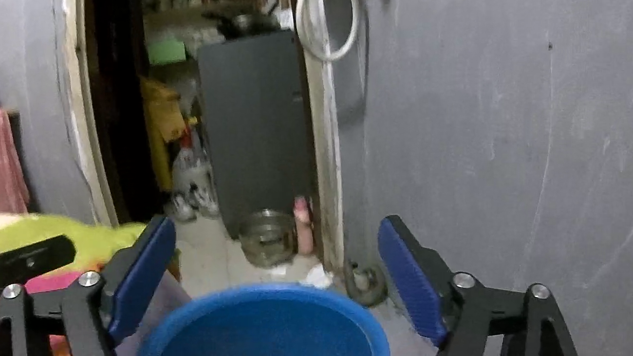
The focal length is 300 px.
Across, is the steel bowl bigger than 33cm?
No
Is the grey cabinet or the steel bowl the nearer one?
steel bowl
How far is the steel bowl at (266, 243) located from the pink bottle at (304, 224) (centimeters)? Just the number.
15.7
